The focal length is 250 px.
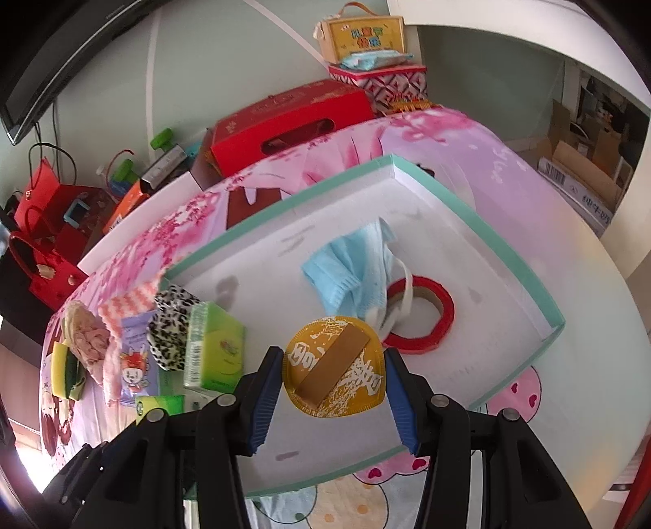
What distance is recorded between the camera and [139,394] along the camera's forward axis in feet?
0.59

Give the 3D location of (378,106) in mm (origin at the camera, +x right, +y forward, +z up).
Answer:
(116, 478, 431)

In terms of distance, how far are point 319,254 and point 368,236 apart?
0.04m

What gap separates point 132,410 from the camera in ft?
0.62

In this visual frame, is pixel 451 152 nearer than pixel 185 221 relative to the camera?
Yes

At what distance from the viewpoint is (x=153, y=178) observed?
38.1 cm

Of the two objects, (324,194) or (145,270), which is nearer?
(324,194)

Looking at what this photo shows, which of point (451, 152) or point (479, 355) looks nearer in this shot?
point (479, 355)

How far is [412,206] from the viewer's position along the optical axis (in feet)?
0.75

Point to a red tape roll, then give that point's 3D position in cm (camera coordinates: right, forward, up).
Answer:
(419, 317), at (6.5, 17.2, -2.2)

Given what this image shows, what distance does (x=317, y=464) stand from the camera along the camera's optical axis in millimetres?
137

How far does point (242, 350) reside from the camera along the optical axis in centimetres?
19.2

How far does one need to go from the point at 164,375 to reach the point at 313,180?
273mm

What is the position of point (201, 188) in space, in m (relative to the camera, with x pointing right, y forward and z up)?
(-0.243, 0.404, 0.186)

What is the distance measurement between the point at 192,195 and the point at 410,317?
44.0cm

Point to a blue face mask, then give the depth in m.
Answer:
[350,268], 0.156 m

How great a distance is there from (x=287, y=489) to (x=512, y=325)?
18.7cm

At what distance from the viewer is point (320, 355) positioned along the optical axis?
113 mm

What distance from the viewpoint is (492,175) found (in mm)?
229
